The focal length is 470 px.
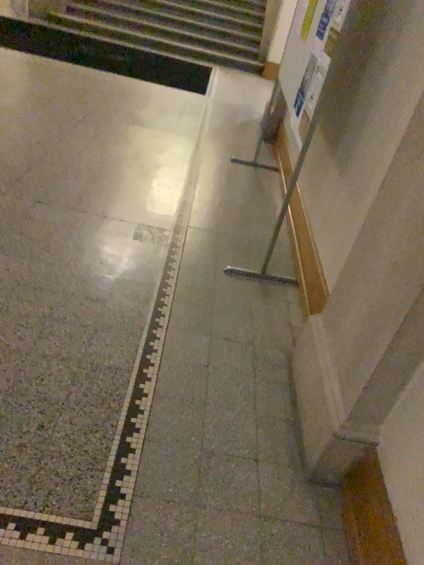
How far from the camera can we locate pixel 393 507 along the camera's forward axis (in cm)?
131

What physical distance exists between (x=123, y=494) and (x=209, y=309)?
1026mm

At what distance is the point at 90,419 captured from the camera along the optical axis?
1.60 meters

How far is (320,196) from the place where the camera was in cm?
280

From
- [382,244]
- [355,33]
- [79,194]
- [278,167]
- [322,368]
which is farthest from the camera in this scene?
[278,167]

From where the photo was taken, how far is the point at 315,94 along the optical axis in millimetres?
2219

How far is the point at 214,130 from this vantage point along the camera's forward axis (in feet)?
15.4

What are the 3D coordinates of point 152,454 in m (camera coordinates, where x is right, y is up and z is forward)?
(-0.19, -0.59, 1.55)

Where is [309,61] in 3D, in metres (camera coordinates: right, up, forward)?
(0.58, 1.27, 2.77)

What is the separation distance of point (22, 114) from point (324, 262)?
9.45 ft

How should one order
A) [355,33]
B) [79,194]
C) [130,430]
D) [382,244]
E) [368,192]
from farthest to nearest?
1. [79,194]
2. [355,33]
3. [368,192]
4. [130,430]
5. [382,244]

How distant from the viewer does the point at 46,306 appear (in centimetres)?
203

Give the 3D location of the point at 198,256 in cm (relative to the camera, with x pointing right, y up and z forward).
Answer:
(-7, 12, 263)

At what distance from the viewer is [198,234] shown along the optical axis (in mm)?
2848

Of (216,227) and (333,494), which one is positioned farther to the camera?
(216,227)

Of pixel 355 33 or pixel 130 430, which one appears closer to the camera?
pixel 130 430

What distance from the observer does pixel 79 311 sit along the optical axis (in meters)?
2.05

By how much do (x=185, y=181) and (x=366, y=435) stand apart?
96.0 inches

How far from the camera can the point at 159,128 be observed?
14.3 ft

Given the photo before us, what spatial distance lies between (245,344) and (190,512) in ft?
2.72

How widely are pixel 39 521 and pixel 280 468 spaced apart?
2.55 feet

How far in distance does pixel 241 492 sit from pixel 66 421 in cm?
62

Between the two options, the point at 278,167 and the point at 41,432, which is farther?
the point at 278,167
